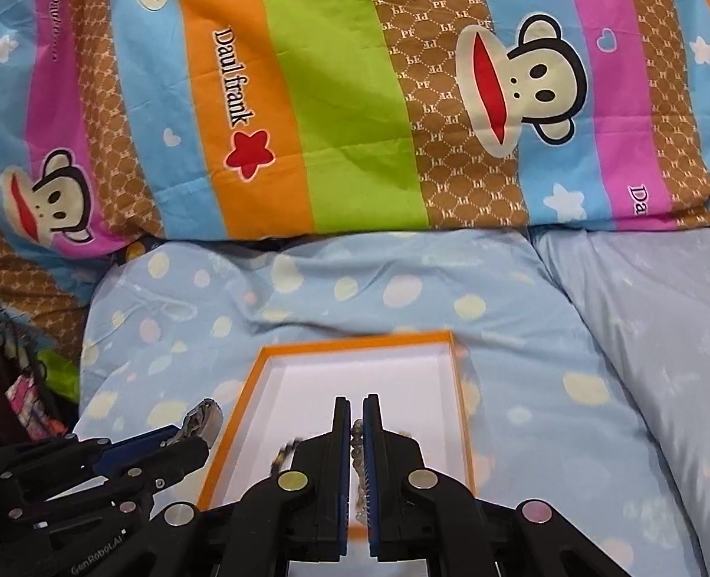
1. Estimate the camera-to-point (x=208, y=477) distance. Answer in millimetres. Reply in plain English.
That's 251 millimetres.
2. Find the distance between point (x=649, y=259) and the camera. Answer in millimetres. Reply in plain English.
I'd estimate 381 millimetres.
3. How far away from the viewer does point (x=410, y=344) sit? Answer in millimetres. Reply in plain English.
369 millimetres from the camera.
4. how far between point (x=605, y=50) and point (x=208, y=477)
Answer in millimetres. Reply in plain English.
My estimate is 700 millimetres.
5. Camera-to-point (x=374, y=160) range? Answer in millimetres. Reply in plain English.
Roughly 463 millimetres from the viewpoint.
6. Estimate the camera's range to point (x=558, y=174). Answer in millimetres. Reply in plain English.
Depth: 450 millimetres.
